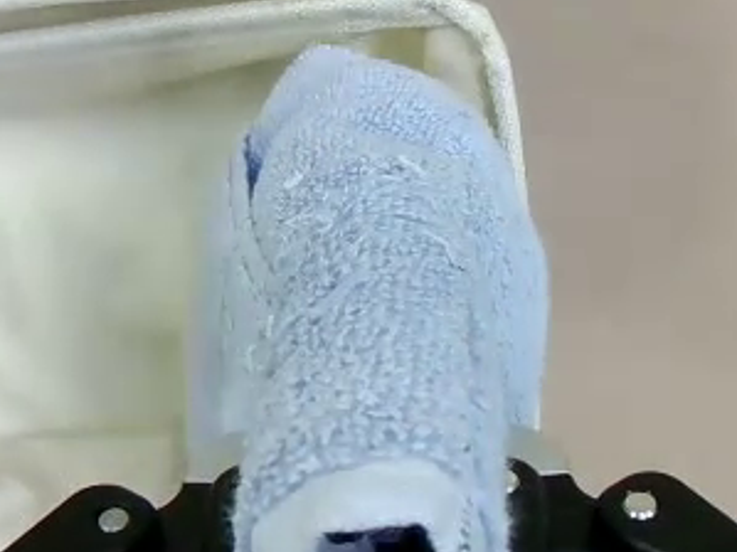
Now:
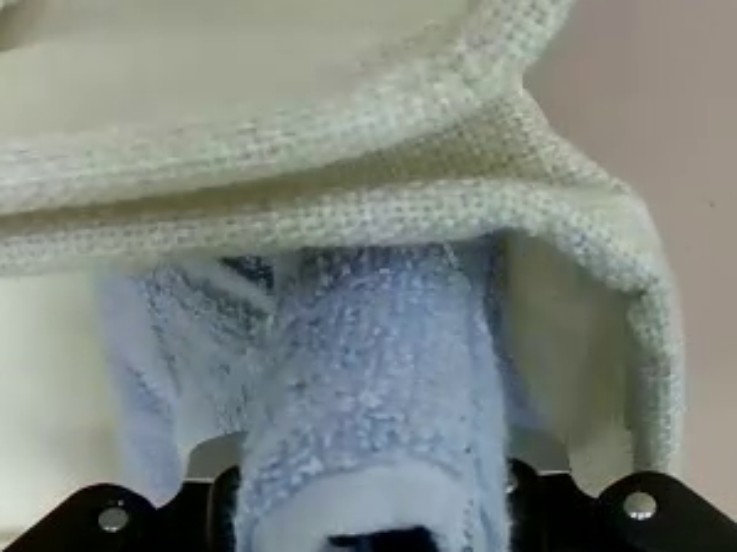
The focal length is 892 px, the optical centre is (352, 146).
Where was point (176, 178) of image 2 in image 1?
out of view
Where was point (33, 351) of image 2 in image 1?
[132, 260]
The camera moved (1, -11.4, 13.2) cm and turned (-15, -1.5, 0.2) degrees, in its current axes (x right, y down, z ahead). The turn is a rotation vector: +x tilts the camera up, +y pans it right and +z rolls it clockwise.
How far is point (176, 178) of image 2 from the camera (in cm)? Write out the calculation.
Match in image 1: out of view, so can't triangulate
Depth by eye ≈ 9.7 cm
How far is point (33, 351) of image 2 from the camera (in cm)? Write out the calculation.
Match in image 1: (132, 260)
Lens distortion: too large to triangulate
Depth by eye ≈ 25.7 cm
